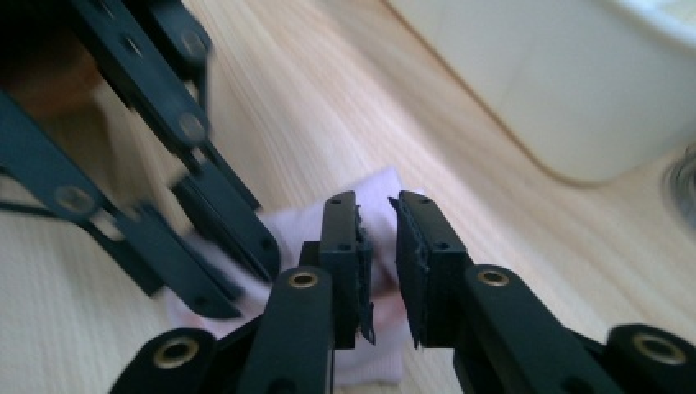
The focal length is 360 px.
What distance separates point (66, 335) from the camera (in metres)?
0.119

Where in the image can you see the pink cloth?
(378, 181)

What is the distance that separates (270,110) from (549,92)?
128mm

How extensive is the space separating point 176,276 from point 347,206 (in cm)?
4.7

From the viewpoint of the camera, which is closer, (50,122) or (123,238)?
(123,238)

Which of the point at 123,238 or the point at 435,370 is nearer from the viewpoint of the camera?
the point at 123,238

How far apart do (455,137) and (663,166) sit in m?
0.106

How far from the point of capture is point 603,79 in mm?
128

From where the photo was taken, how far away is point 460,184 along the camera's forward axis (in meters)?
0.165

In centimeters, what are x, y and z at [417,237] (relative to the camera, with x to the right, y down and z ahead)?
(1.6, 0.9, 8.0)

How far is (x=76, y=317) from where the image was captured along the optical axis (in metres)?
0.123

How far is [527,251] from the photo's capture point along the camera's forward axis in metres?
0.149

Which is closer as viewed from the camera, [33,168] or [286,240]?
[33,168]

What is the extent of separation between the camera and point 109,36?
86mm

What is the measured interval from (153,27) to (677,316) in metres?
0.207

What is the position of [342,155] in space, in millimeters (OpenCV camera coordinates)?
(-2, -20, 169)

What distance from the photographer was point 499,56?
0.166 m

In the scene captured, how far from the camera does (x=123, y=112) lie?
0.173m
